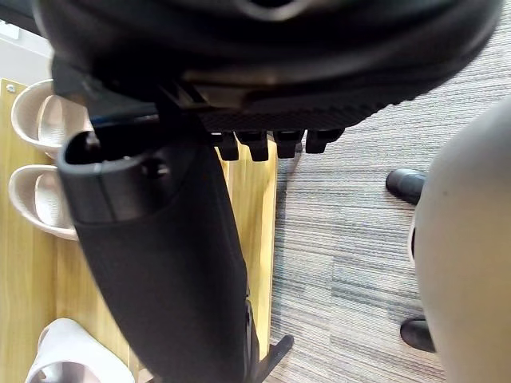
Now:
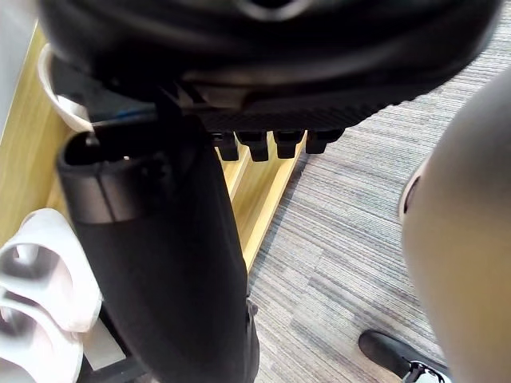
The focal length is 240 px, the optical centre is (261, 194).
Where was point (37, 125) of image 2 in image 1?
[21, 245]
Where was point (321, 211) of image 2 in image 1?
[317, 221]
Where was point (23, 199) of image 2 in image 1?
[30, 319]
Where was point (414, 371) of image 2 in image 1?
hidden
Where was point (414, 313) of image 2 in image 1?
hidden
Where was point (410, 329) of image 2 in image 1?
hidden
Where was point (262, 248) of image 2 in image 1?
[275, 275]
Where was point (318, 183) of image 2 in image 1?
[304, 196]
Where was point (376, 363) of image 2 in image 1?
[425, 351]
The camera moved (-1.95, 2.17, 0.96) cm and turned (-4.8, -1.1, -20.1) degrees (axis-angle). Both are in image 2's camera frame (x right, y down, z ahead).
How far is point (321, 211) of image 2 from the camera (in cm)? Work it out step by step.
Same point in image 1: (317, 221)
Lens distortion: small
Corrected for the turn = (317, 221) rotated by (4.8, 1.1, 20.1) degrees = (312, 220)
Shift in x = 312 − 321 = -9 px, too small to triangulate
Depth by eye ≈ 60.5 cm
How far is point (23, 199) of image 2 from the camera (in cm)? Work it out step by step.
Same point in image 1: (30, 319)
Lens distortion: too large to triangulate
Depth by eye ≈ 35.9 cm
